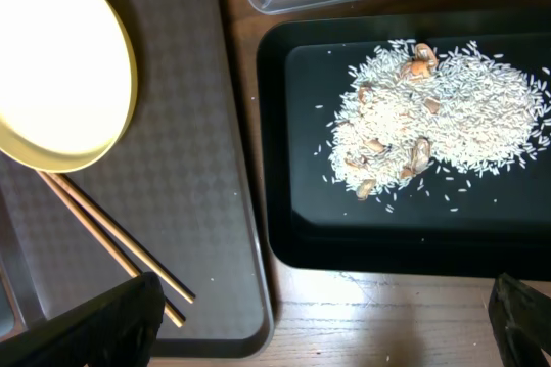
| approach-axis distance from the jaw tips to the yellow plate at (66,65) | 0.244 m |
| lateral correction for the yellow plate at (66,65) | left |
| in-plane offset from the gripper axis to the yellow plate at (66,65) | left by 0.236 m, up by 0.043 m |
